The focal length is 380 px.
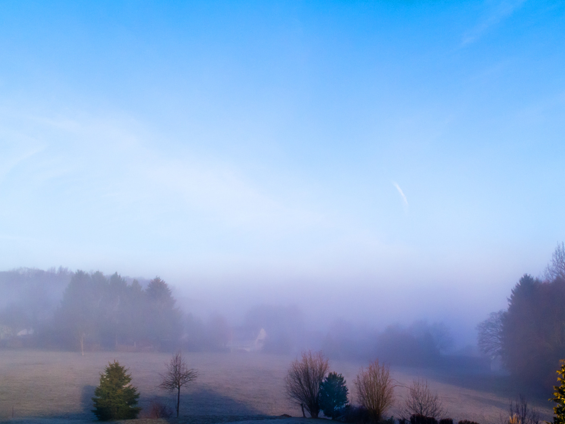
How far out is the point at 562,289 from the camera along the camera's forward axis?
48.4 meters

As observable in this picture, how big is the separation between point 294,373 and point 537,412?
26366 mm

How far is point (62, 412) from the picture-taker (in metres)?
33.8

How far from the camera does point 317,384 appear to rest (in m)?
30.2

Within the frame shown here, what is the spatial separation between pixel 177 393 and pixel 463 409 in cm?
2993

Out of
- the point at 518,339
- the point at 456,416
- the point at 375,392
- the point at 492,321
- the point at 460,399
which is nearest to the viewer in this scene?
the point at 375,392

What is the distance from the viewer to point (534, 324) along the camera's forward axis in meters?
49.8

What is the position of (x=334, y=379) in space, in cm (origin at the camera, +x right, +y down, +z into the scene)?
(415, 1300, 2965)

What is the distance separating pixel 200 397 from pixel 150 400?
17.3 feet

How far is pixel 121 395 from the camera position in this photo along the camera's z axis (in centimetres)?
2953

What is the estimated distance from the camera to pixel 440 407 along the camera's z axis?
34.6 metres

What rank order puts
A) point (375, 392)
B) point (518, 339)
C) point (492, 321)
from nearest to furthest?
point (375, 392)
point (518, 339)
point (492, 321)

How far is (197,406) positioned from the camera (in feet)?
121

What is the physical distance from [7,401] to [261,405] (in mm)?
22838

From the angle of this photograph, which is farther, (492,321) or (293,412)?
(492,321)

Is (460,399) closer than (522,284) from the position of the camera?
Yes

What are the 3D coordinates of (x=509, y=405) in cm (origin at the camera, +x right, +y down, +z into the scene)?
(2527, 2148, 4120)

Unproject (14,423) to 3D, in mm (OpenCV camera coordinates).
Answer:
(-19331, 15307, 29143)

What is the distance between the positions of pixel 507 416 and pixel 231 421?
25267 mm

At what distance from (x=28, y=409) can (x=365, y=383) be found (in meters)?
28.6

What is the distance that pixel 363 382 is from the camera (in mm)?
28072

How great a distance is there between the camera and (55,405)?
36003 mm

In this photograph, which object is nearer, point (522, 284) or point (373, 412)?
point (373, 412)
